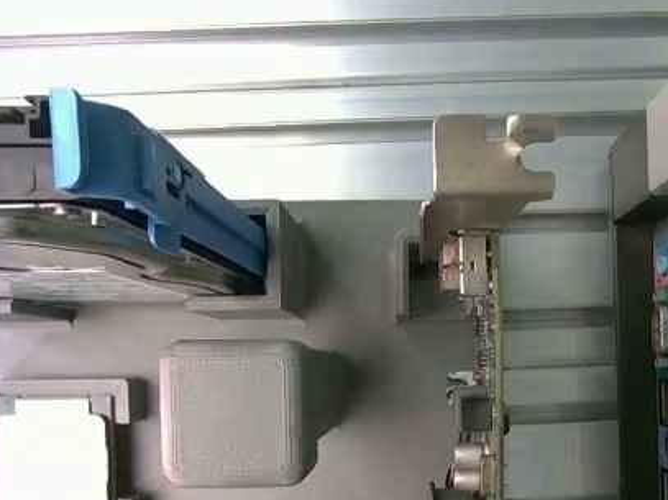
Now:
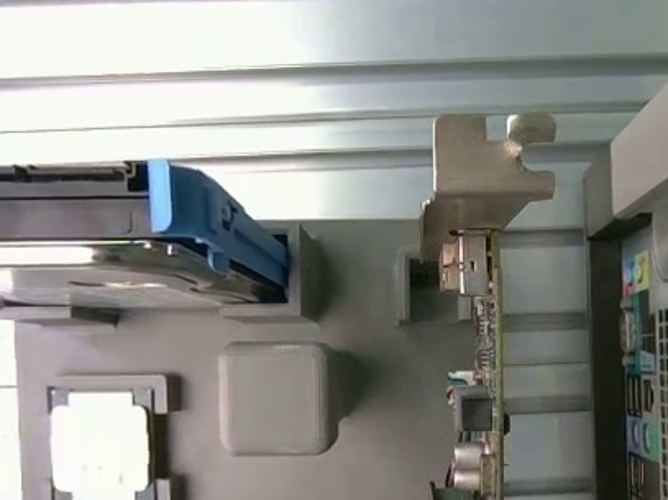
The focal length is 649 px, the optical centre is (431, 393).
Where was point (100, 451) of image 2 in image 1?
[52, 467]
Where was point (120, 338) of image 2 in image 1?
[76, 337]
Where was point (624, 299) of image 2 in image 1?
[657, 291]
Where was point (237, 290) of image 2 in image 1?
[204, 280]
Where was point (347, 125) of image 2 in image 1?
[337, 93]
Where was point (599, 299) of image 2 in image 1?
[627, 291]
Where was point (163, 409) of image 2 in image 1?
[124, 417]
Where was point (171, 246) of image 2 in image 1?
[95, 214]
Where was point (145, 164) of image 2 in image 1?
[47, 99]
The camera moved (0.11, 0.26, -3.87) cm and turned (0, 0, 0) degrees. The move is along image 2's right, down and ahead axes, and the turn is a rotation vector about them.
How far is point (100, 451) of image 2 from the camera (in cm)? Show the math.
In image 1: (52, 467)
Lens distortion: small
With the camera's turn undone = (52, 467) rotated by (0, 0, 0) degrees = (52, 467)
Shift in x = 52 − 100 = -48 px
Pixels from centre = 52 − 431 = -379 px
Depth = (focal length × move right − pixels from centre × move ahead) / shift = (649 × 0.11 − (-379) × (-3.87)) / (-48) = (71.39 − 1466.73) / (-48) = -1395.34 / (-48) = 29.1 cm
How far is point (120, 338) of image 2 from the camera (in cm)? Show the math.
In image 1: (76, 337)
Lens distortion: small
With the camera's turn undone = (76, 337) rotated by (0, 0, 0) degrees = (76, 337)
Shift in x = 76 − 120 = -44 px
Pixels from centre = 76 − 431 = -355 px
Depth = (focal length × move right − pixels from centre × move ahead) / shift = (649 × 0.11 − (-355) × (-3.87)) / (-44) = (71.39 − 1373.85) / (-44) = -1302.46 / (-44) = 29.6 cm
